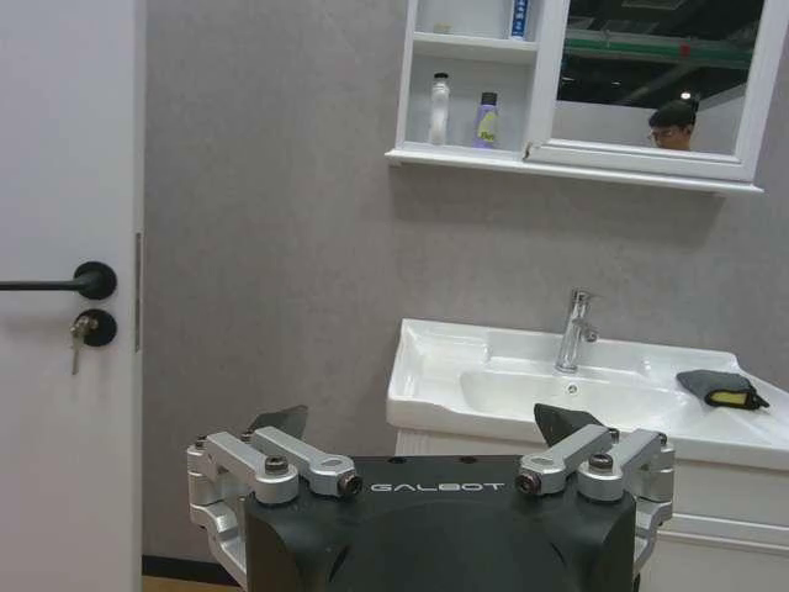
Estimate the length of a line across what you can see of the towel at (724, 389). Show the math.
Actual span ≈ 14.7 cm
Endpoints: (682, 385), (757, 393)
Apparent span = √((757 - 682)² + (393 - 385)²) = 75 px
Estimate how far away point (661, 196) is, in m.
0.989
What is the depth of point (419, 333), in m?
1.108
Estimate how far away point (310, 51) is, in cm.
106.5
